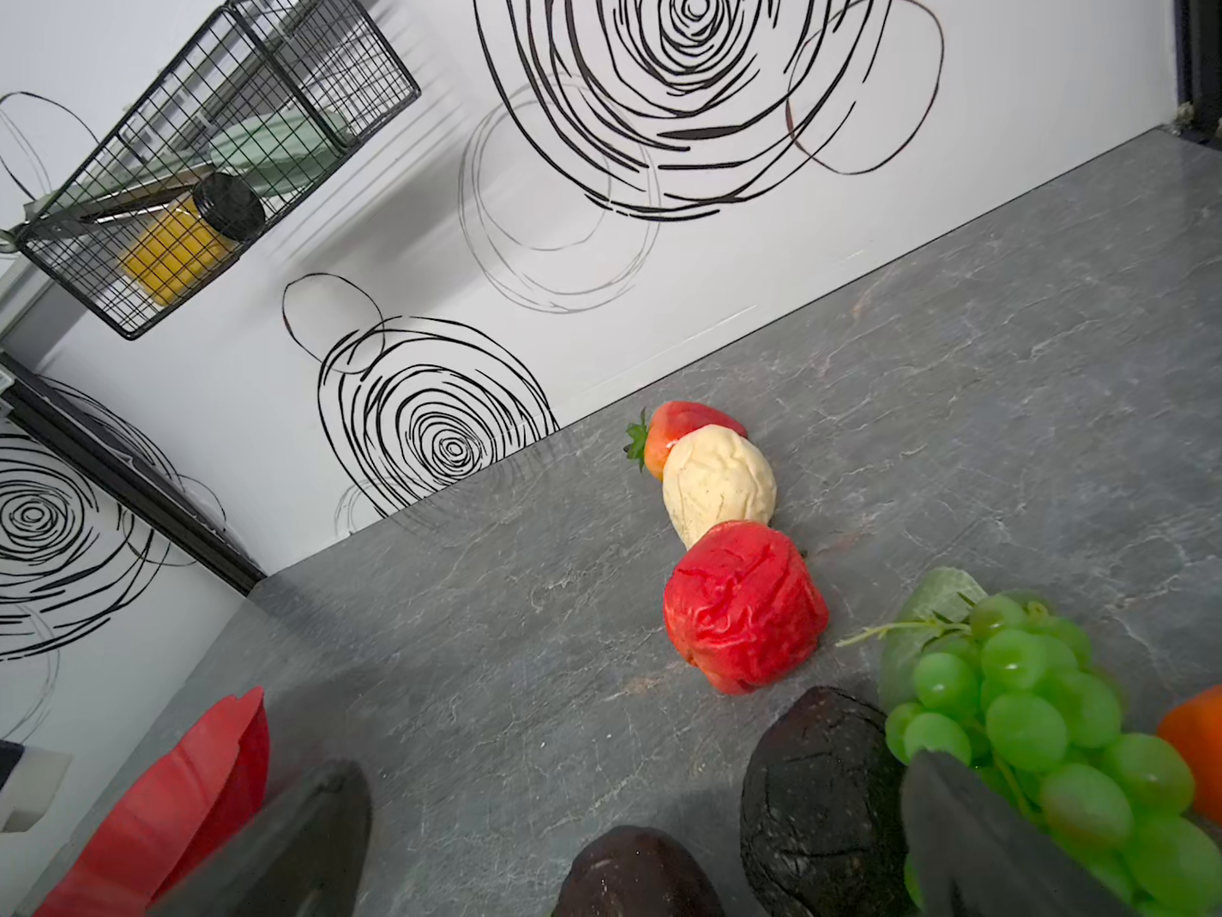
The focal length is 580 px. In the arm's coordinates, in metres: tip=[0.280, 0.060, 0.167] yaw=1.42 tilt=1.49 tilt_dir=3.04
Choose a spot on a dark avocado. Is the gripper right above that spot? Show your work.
Dark avocado: at (821, 830)
Spot straight below the gripper: below the picture
Error right in the picture: about -0.001 m
Error up in the picture: about 0.039 m
Picture right, in the arm's axes = (cos(yaw), sin(yaw)) = (cos(1.42), sin(1.42)) = (0.150, 0.989)
Picture up, in the arm's axes = (-sin(yaw), cos(yaw)) = (-0.989, 0.150)
Move = error right * picture right + error up * picture up = -0.001 * (0.150, 0.989) + 0.039 * (-0.989, 0.150) = (-0.039, 0.005) m
New position = tip + move = (0.280, 0.060) + (-0.039, 0.005) = (0.241, 0.065) m
Distance to move = sqrt((-0.039)^2 + 0.005^2) = 0.039 m
Lined up (within 0.02 m)? 0.039 >= 0.02, so no
